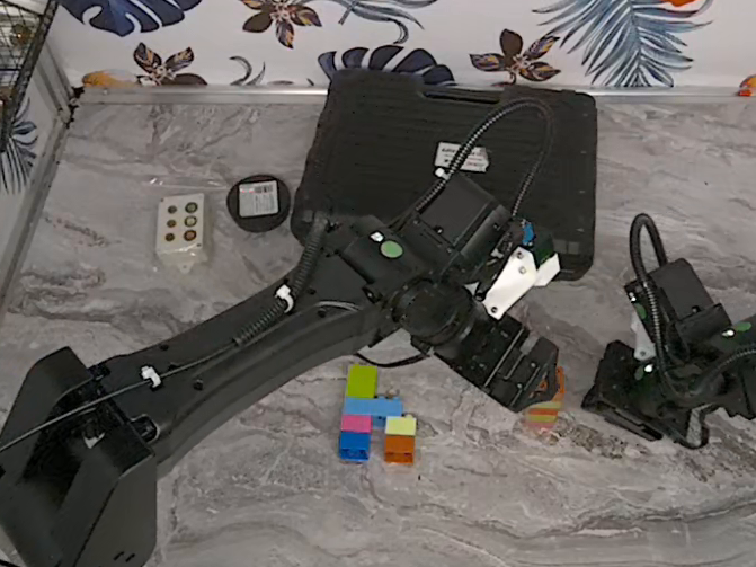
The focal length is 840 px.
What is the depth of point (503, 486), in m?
0.884
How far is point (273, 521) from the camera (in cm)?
86.2
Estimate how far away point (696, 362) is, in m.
0.677
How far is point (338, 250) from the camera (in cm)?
58.8
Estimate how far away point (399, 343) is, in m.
0.987
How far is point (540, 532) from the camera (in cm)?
85.5
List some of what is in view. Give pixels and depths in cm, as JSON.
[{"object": "long blue lego brick", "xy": [370, 402], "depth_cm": 91.9}, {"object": "small blue lego brick", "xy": [354, 446], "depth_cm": 89.3}]
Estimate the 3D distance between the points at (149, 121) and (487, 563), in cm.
75.3
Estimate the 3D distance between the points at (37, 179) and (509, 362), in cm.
81.4
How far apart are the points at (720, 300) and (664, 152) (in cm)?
24.3
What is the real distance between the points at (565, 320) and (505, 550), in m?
0.277
